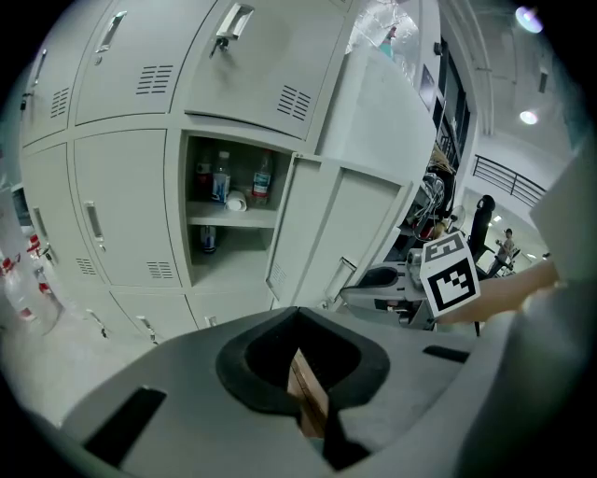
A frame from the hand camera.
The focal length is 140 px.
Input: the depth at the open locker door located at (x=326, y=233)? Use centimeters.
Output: approximately 27 centimeters
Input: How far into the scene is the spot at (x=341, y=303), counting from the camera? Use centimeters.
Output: approximately 22 centimeters
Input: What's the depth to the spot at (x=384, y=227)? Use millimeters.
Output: approximately 186 millimeters
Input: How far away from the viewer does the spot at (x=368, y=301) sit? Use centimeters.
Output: approximately 18 centimeters
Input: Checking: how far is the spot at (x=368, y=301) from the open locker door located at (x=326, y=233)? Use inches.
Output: approximately 6 inches
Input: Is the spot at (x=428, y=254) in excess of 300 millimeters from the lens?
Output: no
